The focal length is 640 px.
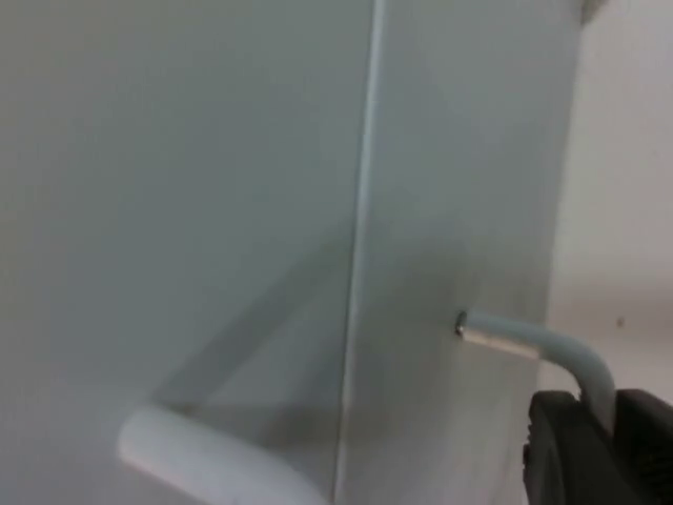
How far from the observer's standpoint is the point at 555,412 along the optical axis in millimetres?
108

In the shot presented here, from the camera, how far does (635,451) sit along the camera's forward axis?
0.111m

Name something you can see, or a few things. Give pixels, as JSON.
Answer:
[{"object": "white drawer handle", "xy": [547, 348]}]
